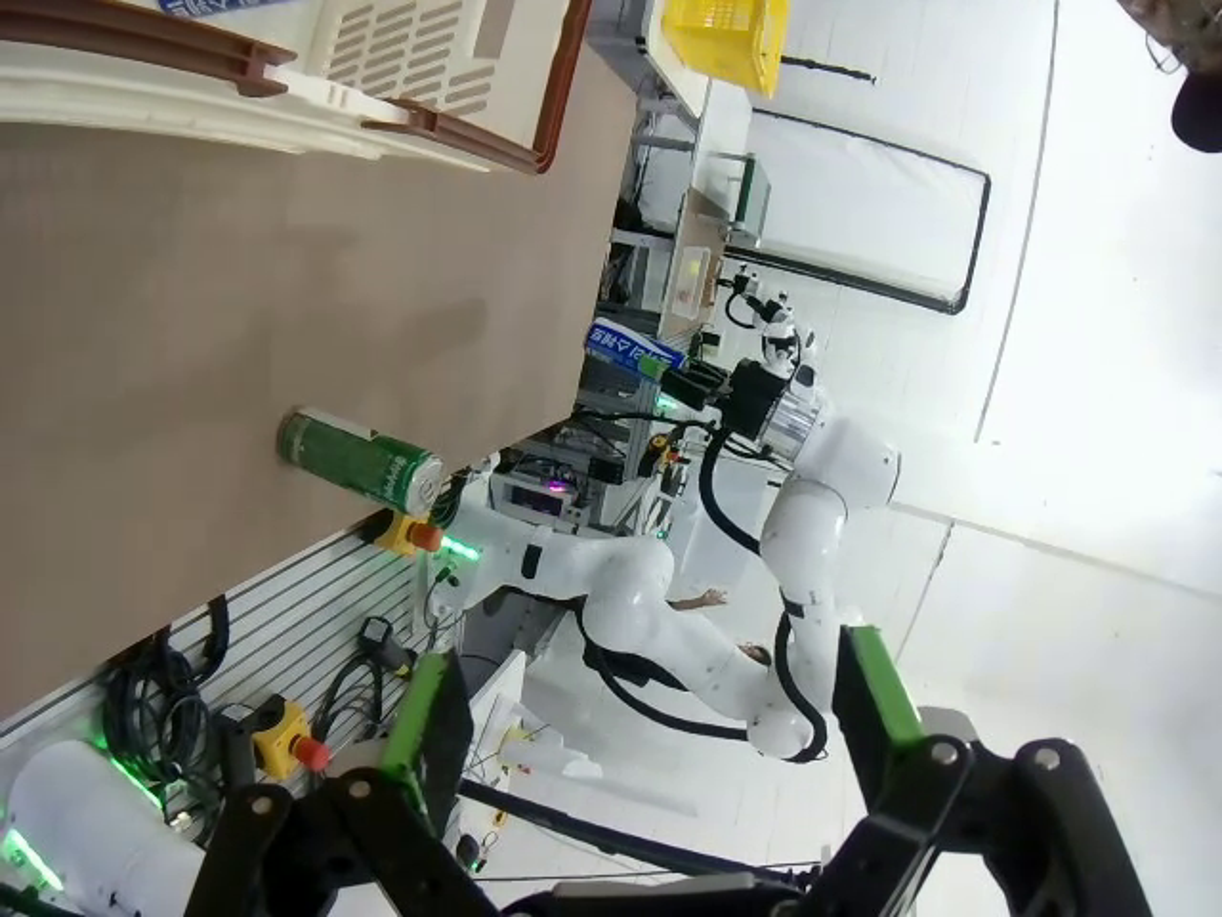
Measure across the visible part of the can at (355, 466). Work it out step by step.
Actual size ≈ 4.7 cm
Edge pixels: (347, 487), (371, 431)
Size in pixels = √((371 - 347)² + (487 - 431)²) = 61 px
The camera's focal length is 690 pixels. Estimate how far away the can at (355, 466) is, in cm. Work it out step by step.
Depth = focal length × actual size / size in pixels = 690 × 4.7 / 61 = 53.2 cm
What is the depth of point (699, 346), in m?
3.227
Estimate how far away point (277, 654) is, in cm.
79.6
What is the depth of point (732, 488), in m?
3.622
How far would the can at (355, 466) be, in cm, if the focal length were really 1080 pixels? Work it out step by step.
Depth = focal length × actual size / size in pixels = 1080 × 4.7 / 61 = 83.2 cm
